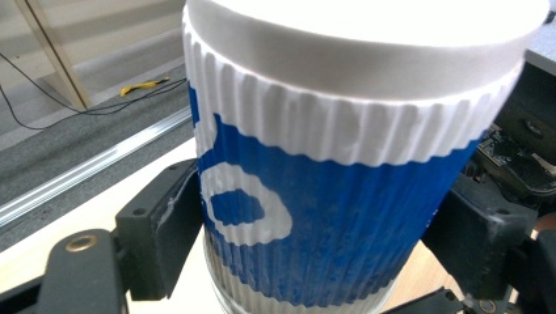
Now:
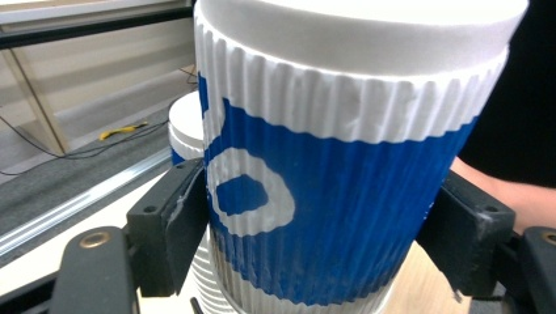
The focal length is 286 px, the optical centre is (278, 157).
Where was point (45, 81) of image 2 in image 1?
[60, 30]
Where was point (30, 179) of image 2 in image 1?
[55, 135]
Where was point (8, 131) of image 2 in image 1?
[29, 83]
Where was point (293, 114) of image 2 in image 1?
moved
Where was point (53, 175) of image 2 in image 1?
[76, 131]
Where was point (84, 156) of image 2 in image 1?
[106, 112]
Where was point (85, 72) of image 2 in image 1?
[102, 21]
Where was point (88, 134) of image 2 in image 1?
[109, 88]
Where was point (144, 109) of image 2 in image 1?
[166, 63]
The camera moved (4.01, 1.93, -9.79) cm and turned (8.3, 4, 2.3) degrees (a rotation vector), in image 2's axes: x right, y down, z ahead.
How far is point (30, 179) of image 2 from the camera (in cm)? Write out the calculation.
In image 1: (55, 135)
Lens distortion: small
With the camera's turn undone = (55, 135) rotated by (-8.3, -4, -2.3) degrees = (21, 186)
Parallax in x = 21 - 30 = -9 px, too small to triangulate
Estimated depth ~ 141.1 cm
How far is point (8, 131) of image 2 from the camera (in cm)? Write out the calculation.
In image 1: (29, 83)
Lens distortion: small
With the camera's turn undone = (29, 83) rotated by (-8.3, -4, -2.3) degrees = (-4, 133)
Parallax in x = -4 - 8 = -12 px
Pixels from centre = -4 - 278 = -282 px
Depth = (focal length * move right - pixels from centre * move ahead) / parallax = (286 * 4.01 - (-282) * (-9.79)) / (-12) = (1146.86 - 2760.78) / (-12) = -1613.92 / (-12) = 134.5 cm
